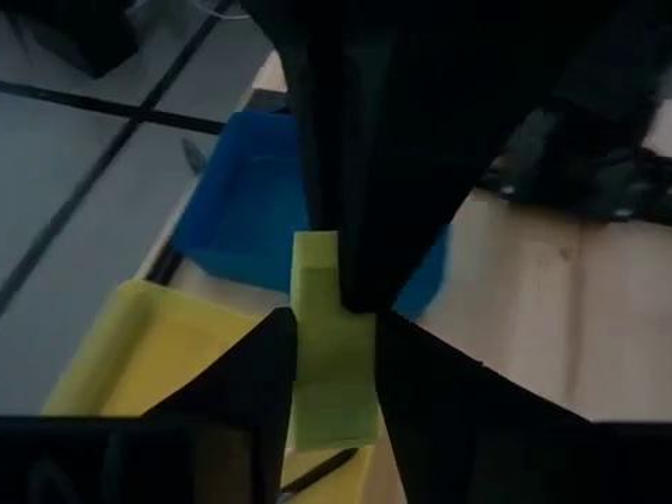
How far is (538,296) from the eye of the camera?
0.445 metres

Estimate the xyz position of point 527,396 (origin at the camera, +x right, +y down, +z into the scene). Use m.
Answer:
(0.027, 0.021, 0.067)

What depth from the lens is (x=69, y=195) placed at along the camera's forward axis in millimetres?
1637

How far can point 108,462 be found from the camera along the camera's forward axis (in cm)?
3.3

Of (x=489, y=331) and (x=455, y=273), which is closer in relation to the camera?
(x=489, y=331)

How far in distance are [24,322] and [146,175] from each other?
0.663 m

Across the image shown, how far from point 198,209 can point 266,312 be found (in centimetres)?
12.9

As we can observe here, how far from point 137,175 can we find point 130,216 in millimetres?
195

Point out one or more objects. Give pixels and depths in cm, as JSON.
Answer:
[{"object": "eraser", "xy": [332, 370], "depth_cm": 10.2}]

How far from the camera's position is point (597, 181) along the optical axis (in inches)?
17.95

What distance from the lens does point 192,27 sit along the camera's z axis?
218.7 cm

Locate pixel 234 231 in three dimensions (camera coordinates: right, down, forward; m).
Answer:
(-0.114, -0.023, 0.500)

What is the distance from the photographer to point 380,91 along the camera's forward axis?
72 mm

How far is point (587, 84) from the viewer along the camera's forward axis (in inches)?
14.37

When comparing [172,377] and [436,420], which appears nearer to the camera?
[436,420]

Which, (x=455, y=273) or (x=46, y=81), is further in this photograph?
(x=46, y=81)

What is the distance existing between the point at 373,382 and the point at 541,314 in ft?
1.243

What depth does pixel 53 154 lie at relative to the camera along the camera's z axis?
175.9cm
